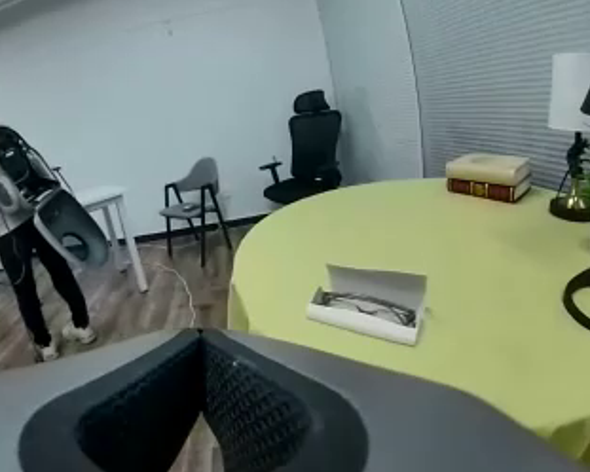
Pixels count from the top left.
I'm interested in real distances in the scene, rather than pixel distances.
the spot at pixel column 310, row 129 / the spot at pixel column 272, row 67 distance: 0.72 metres.
the spot at pixel column 293, row 31 / the spot at pixel column 116, row 31 distance: 1.75 metres.
the spot at pixel column 393, row 59 / the spot at pixel column 141, row 99 distance: 2.18 metres.
nearer of the spot at pixel column 393, row 59 and the spot at pixel column 272, row 67: The spot at pixel column 393, row 59.
distance from camera to the spot at pixel column 202, row 0: 2.05 metres.
range to the spot at pixel column 293, row 31: 2.32 metres.
the spot at pixel column 310, row 129 camera range: 2.43 metres.
